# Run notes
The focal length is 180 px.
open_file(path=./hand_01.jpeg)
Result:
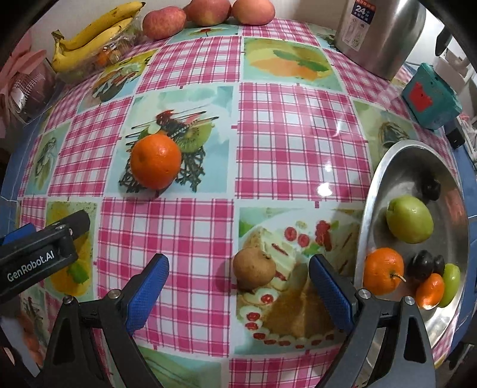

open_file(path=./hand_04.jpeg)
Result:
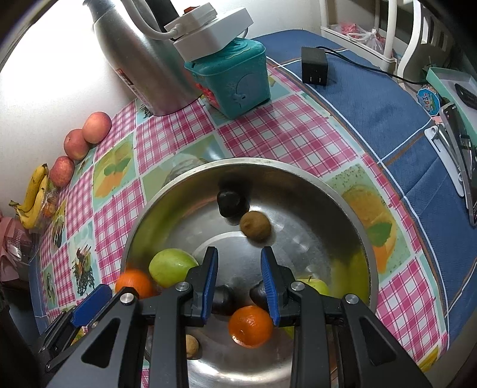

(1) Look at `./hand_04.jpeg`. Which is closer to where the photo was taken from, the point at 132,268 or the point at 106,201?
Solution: point at 132,268
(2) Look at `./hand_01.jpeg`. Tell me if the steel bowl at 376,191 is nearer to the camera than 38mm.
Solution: No.
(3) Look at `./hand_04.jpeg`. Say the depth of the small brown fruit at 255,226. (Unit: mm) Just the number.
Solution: 153
